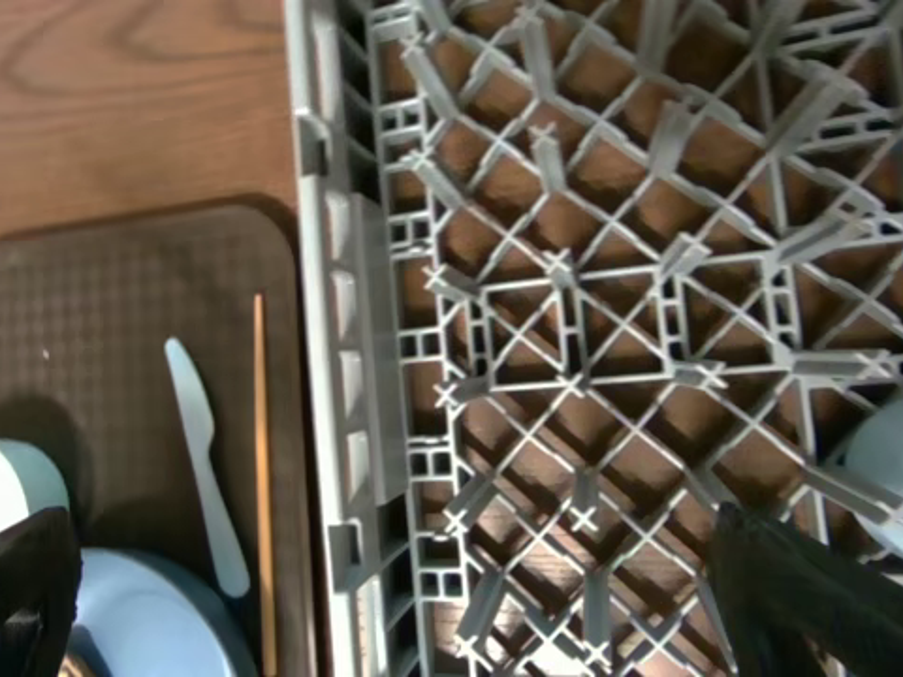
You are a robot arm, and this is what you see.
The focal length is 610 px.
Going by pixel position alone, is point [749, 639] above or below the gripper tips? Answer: below
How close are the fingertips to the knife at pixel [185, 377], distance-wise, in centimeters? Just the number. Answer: 34.0
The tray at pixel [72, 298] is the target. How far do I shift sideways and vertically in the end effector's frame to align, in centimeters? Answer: left 23.9, then down 8.7
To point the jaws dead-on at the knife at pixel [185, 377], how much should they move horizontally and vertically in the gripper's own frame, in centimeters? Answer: left 14.3, then down 12.2
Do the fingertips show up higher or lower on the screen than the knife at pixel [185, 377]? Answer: lower
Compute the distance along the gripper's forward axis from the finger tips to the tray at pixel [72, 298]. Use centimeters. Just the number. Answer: 33.9
